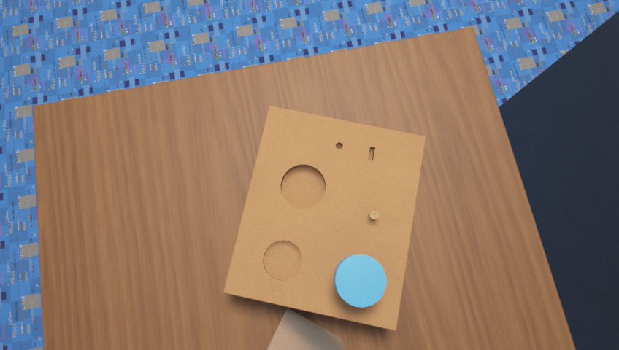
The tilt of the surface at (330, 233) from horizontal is 0 degrees.
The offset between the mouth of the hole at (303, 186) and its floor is 11 mm.
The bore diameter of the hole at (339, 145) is 7 mm.
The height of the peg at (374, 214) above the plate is 10 mm.
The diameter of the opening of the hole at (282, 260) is 37 mm.
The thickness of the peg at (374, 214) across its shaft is 9 mm.
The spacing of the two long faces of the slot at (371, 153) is 5 mm.
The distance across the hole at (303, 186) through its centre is 44 mm.
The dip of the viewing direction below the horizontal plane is 78 degrees.
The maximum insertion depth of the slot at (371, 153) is 8 mm.
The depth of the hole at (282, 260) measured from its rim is 5 mm.
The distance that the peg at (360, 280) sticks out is 32 mm.
